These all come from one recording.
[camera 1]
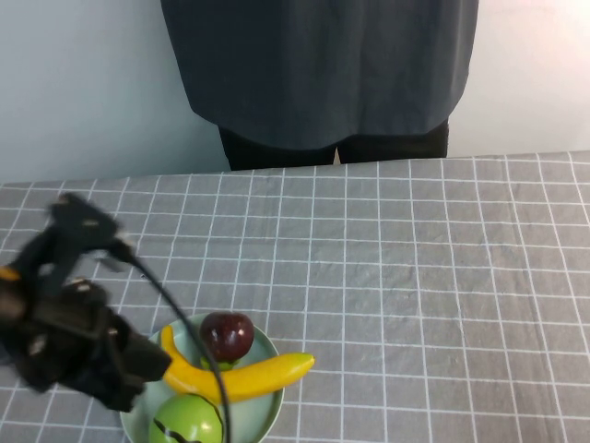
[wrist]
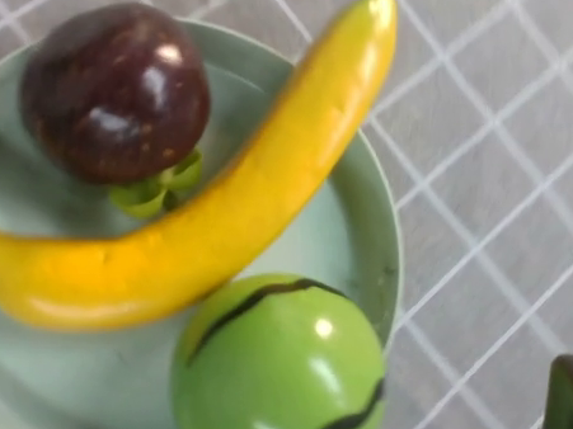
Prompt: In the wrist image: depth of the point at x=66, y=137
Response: 26.6 cm

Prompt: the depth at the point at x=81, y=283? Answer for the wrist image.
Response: 26.5 cm

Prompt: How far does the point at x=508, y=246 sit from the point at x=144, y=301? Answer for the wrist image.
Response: 16.8 cm

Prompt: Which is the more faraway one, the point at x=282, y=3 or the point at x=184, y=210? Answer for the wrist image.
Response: the point at x=282, y=3

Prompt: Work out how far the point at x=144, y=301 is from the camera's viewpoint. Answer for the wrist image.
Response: 27.0 cm

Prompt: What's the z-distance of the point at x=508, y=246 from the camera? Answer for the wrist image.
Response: 34.4 cm

